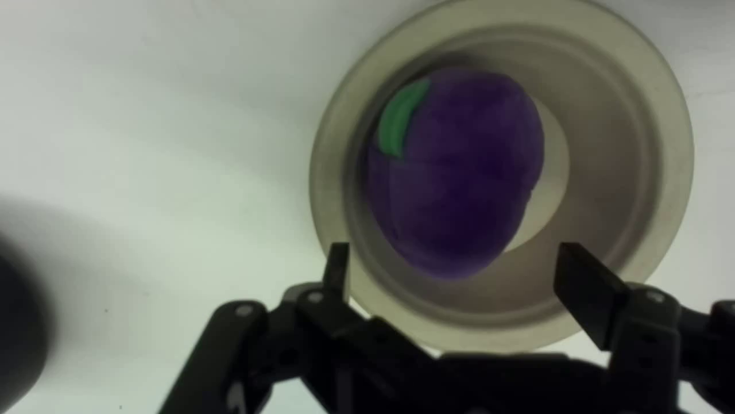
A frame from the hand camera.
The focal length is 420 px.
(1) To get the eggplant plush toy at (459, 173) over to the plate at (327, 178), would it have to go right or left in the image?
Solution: Left
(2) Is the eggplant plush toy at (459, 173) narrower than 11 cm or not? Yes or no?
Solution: Yes
